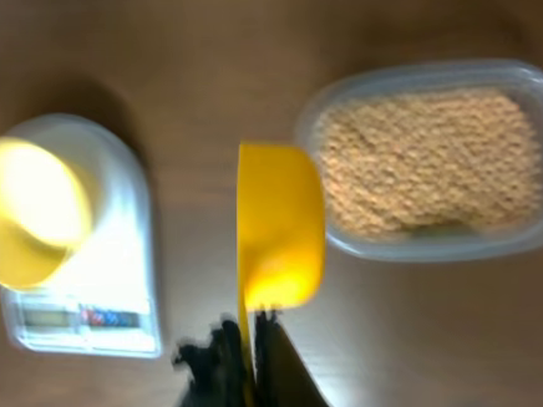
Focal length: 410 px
Taking 0.7 m as the threshold, is the spot at pixel (409, 240) beyond it from the camera? Nope.
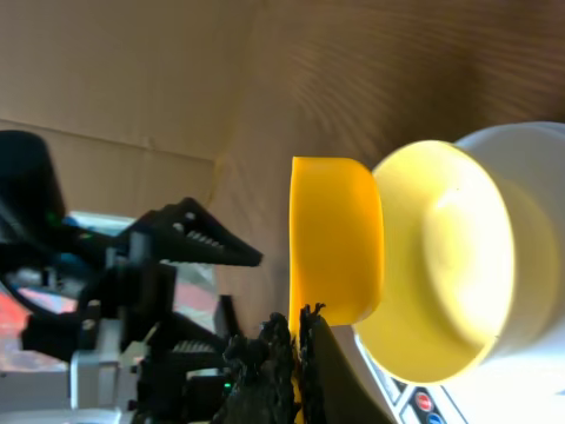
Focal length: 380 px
Taking 0.13 m as the threshold, is the spot at pixel (141, 381) beyond it from the camera? Yep.
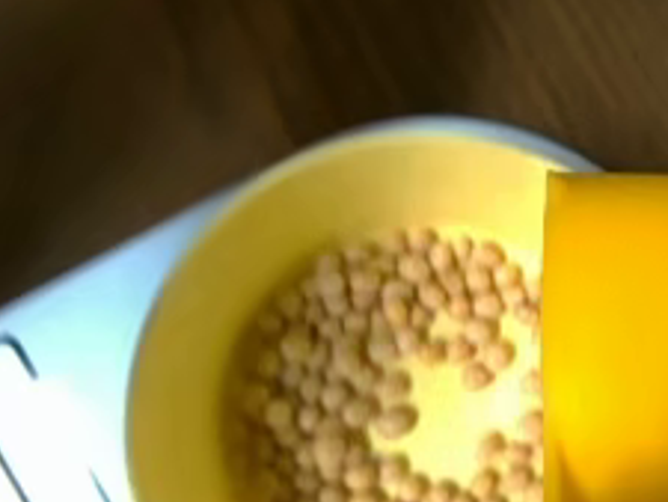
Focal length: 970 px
Taking 0.4 m as the threshold, is the spot at pixel (43, 292) beyond it from the camera? Nope.
